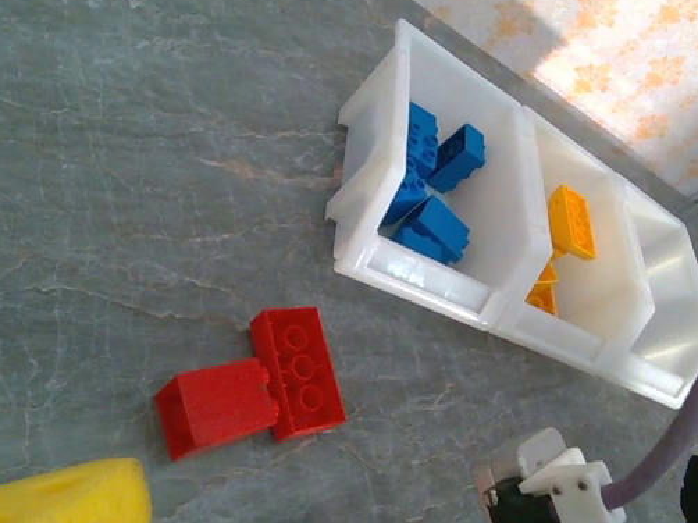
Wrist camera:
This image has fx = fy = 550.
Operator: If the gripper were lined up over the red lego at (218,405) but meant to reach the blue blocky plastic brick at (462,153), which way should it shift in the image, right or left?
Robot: Right.
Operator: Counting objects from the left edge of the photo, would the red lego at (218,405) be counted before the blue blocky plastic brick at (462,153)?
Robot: Yes.
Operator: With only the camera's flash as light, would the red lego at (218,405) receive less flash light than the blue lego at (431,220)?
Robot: No.
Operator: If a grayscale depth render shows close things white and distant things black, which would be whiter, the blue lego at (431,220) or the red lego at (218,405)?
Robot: The red lego.
